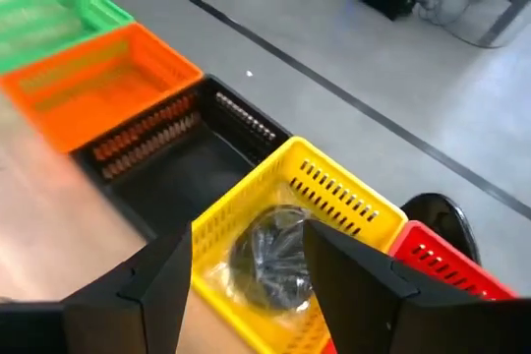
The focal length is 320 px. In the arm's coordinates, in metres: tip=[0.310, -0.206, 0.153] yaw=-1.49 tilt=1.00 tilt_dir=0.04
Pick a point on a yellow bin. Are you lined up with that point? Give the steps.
Yellow bin: at (330, 192)
Spot straight below the gripper: (222, 328)
Gap right in the picture ≈ 0.092 m
Gap up in the picture ≈ 0.104 m
Picture right, in the arm's axes = (cos(yaw), sin(yaw)) = (cos(-1.49), sin(-1.49)) = (0.081, -0.997)
Picture up, in the arm's axes = (-sin(yaw), cos(yaw)) = (0.997, 0.081)
Move = gap right × picture right + gap up × picture up = 0.092 × (0.081, -0.997) + 0.104 × (0.997, 0.081) = (0.111, -0.083) m
Goal = tip + move = (0.310, -0.206) + (0.111, -0.083) = (0.421, -0.289) m
Distance to move = √(0.111² + (-0.083)²) = 0.139 m
Lined up (within 0.02 m)? 0.139 ≥ 0.02, so no
